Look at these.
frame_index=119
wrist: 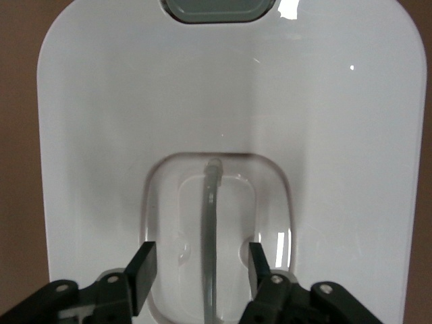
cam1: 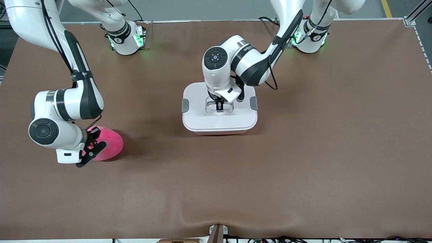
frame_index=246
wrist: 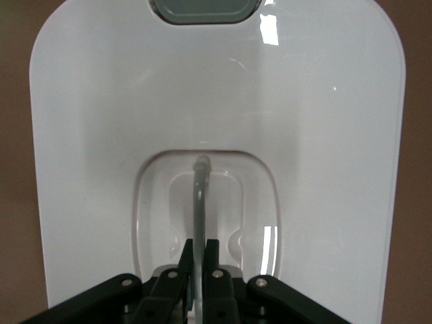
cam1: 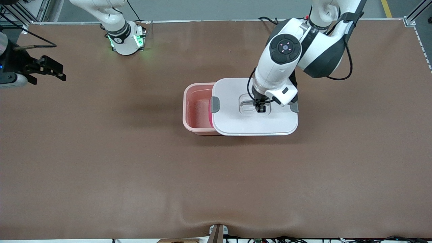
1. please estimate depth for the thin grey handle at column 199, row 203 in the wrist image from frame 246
Depth: 15.1 cm.
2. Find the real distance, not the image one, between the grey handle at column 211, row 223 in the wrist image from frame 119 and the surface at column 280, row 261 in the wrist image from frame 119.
Around 4.9 cm, point to point.
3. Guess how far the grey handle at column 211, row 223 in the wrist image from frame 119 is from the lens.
Roughly 16.4 cm.
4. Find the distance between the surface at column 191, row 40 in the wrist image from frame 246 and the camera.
14.7 cm, roughly.
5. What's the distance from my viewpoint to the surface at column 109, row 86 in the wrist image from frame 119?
About 15.2 cm from the camera.
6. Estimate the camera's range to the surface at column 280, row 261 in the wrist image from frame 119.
Somewhere near 16.3 cm.
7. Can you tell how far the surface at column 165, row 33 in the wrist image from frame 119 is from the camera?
Looks like 14.5 cm.
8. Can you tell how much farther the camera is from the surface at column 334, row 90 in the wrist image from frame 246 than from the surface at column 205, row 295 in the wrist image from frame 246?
The surface at column 334, row 90 in the wrist image from frame 246 sits 5.0 cm further back.
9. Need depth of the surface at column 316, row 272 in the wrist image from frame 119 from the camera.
16.1 cm from the camera.
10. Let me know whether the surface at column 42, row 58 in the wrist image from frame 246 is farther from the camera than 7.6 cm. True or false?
True
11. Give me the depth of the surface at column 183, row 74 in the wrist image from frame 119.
Maybe 14.7 cm.
